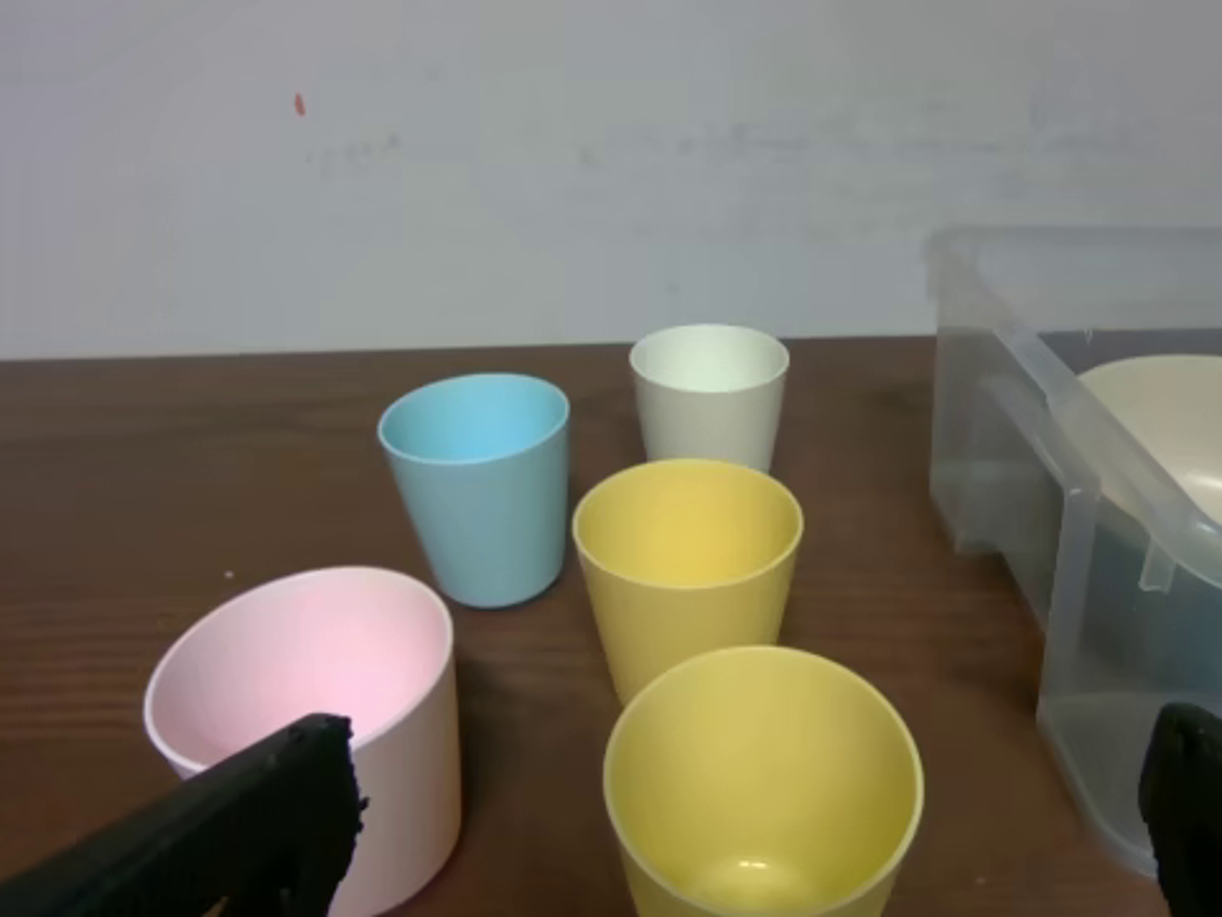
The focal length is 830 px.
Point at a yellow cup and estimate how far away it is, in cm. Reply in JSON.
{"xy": [686, 526], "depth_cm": 31.8}
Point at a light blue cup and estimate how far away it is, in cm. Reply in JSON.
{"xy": [477, 431], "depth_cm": 36.4}
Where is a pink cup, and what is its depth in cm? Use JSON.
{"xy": [329, 640], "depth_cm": 25.9}
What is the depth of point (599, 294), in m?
0.580
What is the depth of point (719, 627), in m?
0.263
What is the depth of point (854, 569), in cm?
38.9
